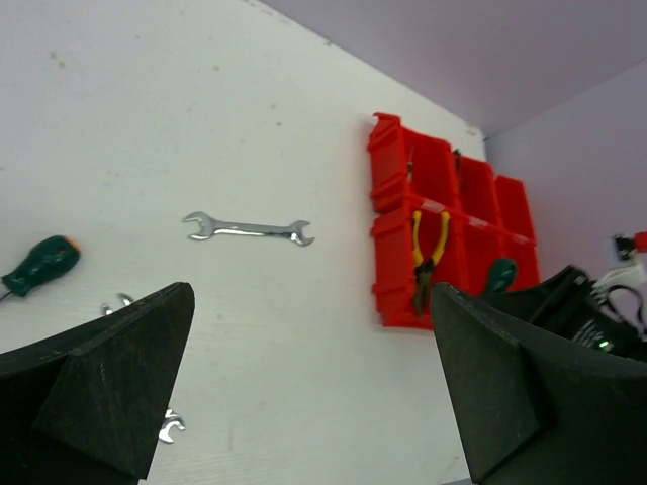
Operator: To come at the dark green handle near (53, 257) from its side facing away from the gripper, should you approach it from its left or right, in the camera's view?
Robot: left
Operator: From which side should air be blown at the dark green handle to move it toward the photo's middle, left or right?
Robot: left
